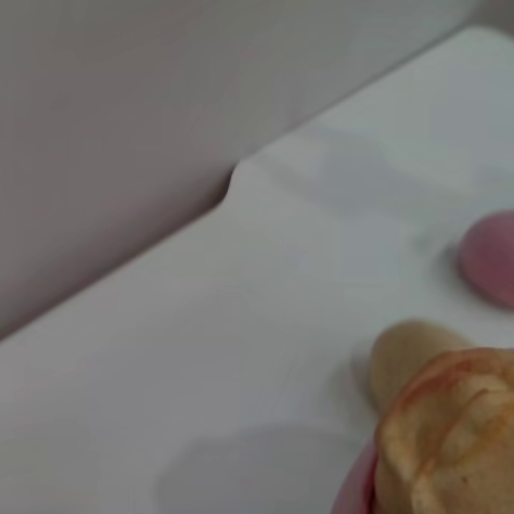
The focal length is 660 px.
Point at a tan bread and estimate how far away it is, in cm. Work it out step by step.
Position in the image: (412, 342)
Edge pixels: (369, 381), (445, 327)
Span in pixels = √((445 − 369)² + (381 − 327)²) = 93 px
Physical span ≈ 5.0 cm
Distance = focal length × physical span ÷ span in pixels = 660 × 5.0 ÷ 93 = 35.5 cm
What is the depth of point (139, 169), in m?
0.413
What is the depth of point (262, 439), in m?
0.344
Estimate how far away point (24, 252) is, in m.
0.379
